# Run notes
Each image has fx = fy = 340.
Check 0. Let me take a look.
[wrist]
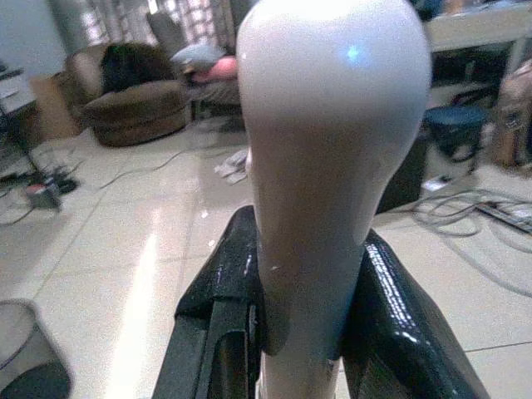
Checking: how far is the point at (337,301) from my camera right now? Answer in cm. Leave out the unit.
6.2
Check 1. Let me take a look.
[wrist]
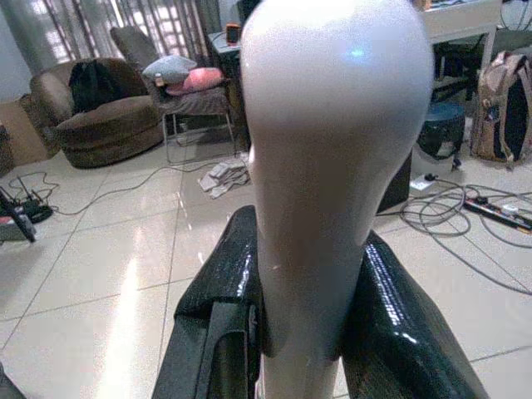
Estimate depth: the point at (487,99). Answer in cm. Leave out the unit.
133.2
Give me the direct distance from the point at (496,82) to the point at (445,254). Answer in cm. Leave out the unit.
75.1
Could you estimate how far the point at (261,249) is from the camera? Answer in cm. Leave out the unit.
6.4
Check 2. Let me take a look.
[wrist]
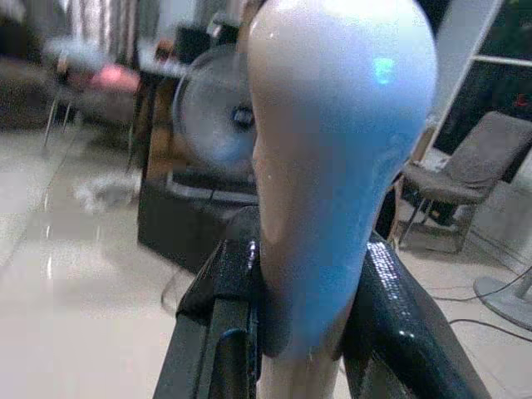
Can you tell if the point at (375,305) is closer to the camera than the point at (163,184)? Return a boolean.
True
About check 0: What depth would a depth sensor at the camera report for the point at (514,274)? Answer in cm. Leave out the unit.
98.2
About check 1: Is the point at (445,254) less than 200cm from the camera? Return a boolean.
True
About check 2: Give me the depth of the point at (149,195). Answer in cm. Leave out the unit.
109.4
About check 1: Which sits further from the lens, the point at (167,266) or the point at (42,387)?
point at (167,266)
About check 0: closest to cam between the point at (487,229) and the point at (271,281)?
point at (271,281)
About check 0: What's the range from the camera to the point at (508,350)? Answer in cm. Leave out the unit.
81.7
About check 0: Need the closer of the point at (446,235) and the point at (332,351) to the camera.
point at (332,351)
